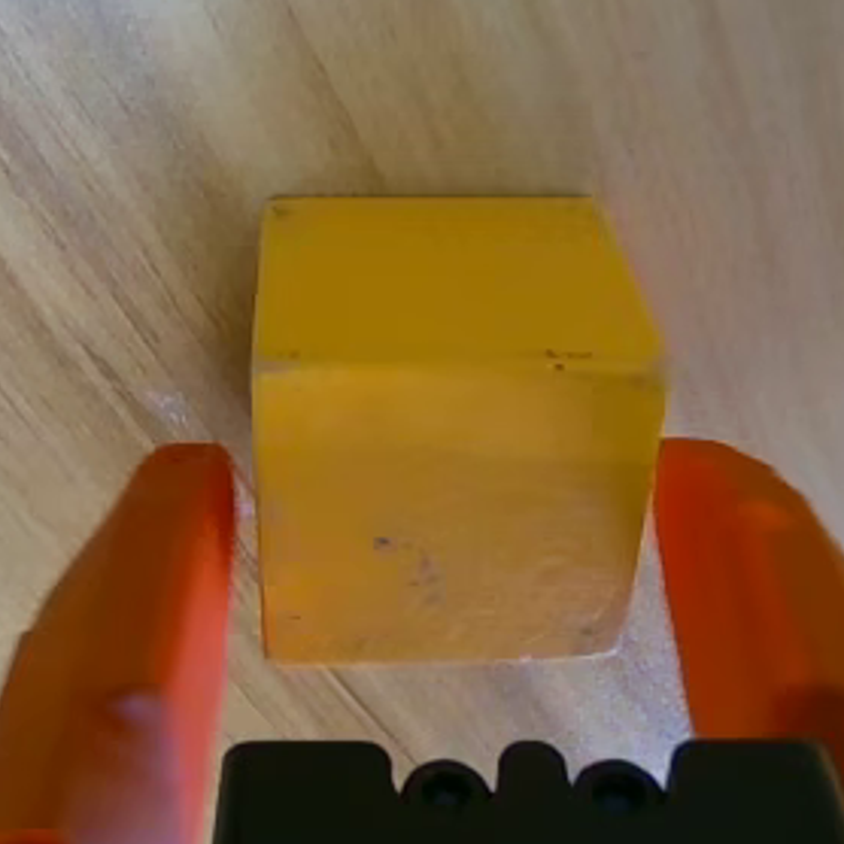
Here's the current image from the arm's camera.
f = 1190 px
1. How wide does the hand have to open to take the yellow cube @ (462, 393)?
4.0 cm
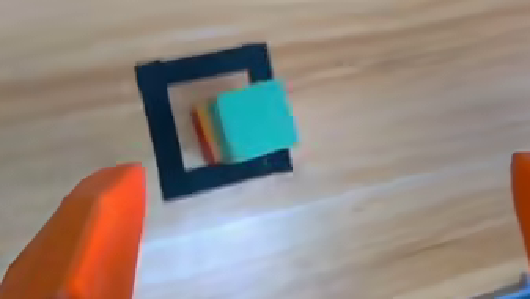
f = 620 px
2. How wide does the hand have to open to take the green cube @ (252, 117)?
4.9 cm
